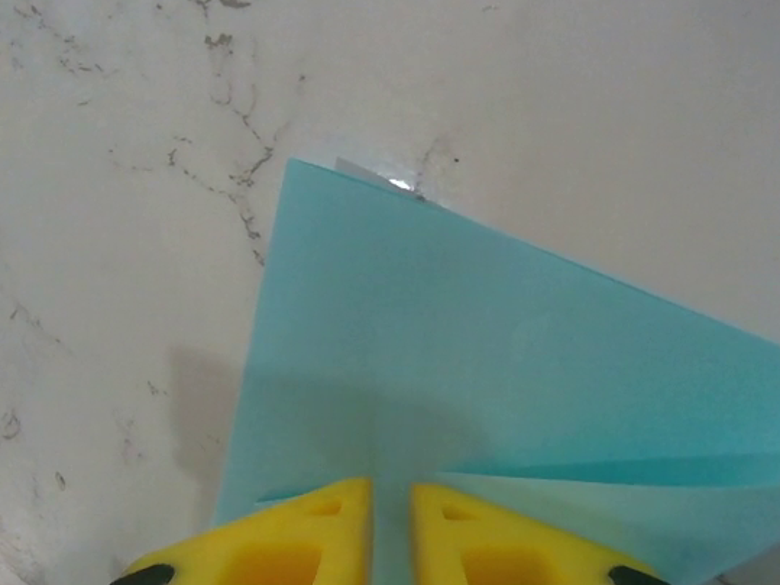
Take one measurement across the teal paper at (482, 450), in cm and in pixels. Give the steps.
Actual size ≈ 8.3 cm
Edges: (249, 355), (748, 558)
Size in pixels = √((748 - 249)² + (558 - 355)²) = 539 px
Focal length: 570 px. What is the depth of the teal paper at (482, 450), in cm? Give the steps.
Distance from the camera = focal length × actual size / size in pixels = 570 × 8.3 / 539 = 8.8 cm
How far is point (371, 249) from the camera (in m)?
0.089
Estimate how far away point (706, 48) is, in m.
0.064
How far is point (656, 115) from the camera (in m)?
0.068
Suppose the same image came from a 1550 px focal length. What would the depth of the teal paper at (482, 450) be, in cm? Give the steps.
Distance from the camera = focal length × actual size / size in pixels = 1550 × 8.3 / 539 = 23.9 cm
